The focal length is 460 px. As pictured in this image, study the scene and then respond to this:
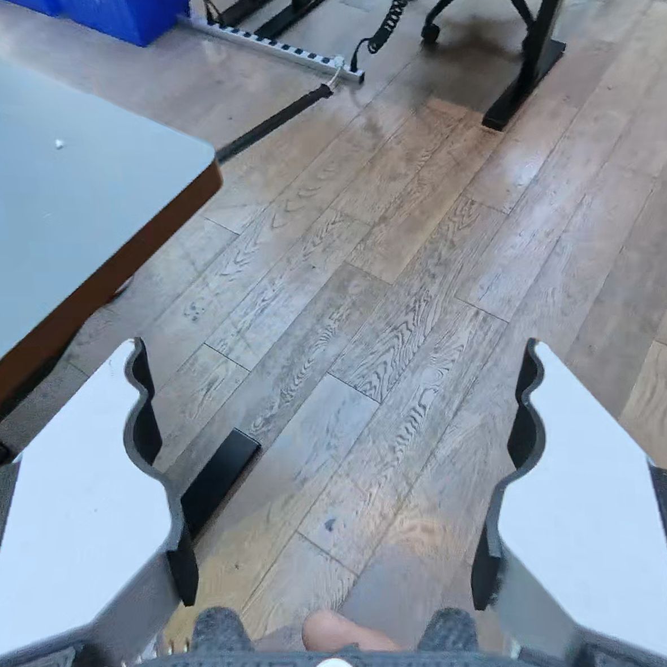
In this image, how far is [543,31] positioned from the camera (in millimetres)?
1605

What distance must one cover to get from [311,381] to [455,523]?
0.483 metres

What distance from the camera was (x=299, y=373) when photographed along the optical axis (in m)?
1.189

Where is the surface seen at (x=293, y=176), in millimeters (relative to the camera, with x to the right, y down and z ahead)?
(-133, -514, 1595)

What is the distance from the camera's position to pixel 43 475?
0.259 ft

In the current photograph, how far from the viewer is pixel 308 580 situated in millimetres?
922

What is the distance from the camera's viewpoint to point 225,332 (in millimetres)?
1268

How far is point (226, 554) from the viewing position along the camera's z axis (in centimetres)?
95.6

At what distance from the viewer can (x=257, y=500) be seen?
3.334ft

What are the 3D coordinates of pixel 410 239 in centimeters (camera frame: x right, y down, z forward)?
(23.7, -27.2, 142.0)

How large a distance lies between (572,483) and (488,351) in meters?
1.184

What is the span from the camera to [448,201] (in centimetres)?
149.9

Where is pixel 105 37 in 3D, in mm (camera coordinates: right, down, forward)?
(-991, -1263, 2112)

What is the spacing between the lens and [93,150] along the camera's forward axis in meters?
0.480
